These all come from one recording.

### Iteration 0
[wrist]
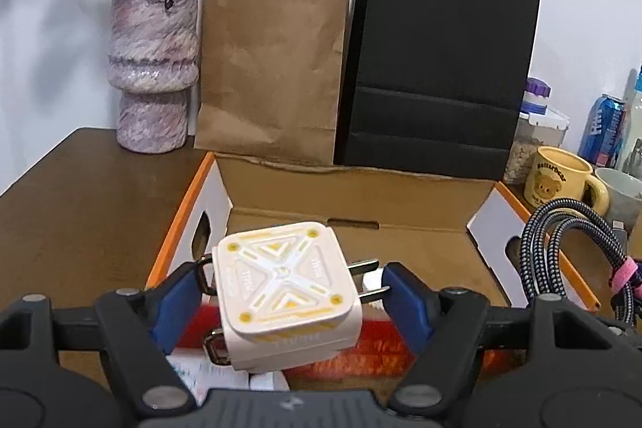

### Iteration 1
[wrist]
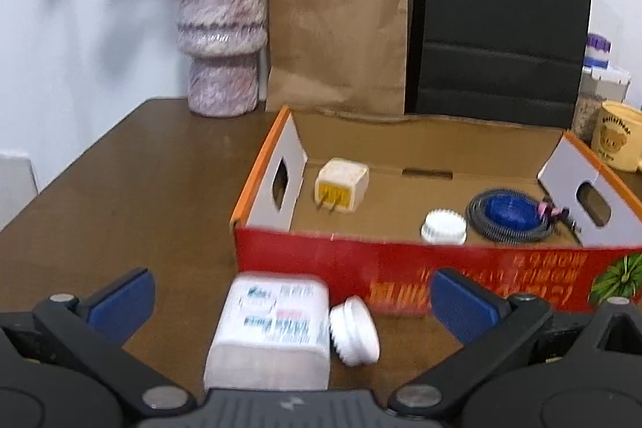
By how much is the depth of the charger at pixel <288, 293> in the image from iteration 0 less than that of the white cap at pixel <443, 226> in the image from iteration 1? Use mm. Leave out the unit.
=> 232
